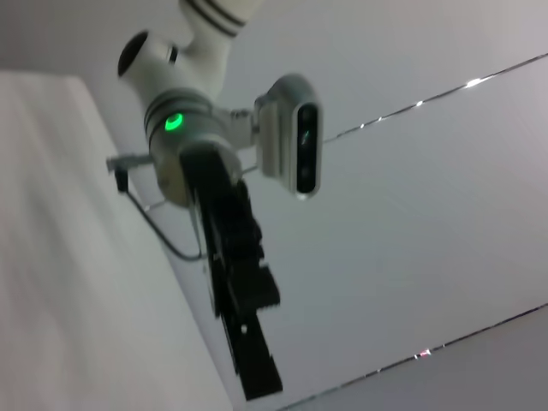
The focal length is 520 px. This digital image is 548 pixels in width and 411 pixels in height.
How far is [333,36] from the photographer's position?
797 millimetres

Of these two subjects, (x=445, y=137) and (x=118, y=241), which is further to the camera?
(x=445, y=137)

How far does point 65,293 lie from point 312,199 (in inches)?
18.67

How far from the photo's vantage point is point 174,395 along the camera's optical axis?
60.2 centimetres

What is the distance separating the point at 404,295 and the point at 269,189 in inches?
11.39

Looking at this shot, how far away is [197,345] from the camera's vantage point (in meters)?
0.81

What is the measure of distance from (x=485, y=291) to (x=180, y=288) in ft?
1.67

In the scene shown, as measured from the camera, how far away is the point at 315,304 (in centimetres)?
86.0

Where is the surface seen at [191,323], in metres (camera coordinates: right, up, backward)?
(-0.141, -0.186, -0.833)

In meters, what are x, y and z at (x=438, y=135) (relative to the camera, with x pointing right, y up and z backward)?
(0.255, 0.114, -0.834)

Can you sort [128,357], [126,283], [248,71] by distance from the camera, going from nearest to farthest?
[128,357], [126,283], [248,71]

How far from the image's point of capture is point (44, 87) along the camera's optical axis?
576mm

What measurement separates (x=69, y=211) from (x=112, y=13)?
342mm

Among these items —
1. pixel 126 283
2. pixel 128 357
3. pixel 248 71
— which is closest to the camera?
pixel 128 357

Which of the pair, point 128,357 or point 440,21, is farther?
point 440,21

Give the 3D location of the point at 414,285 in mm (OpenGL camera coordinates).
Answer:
(226, -131, -868)

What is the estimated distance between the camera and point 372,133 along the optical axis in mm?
825

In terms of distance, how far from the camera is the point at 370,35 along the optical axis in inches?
31.54

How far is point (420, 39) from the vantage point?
80.9 centimetres

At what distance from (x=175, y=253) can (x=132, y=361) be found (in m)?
0.33

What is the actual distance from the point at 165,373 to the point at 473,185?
559 mm

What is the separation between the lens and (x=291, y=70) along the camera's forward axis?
800 millimetres
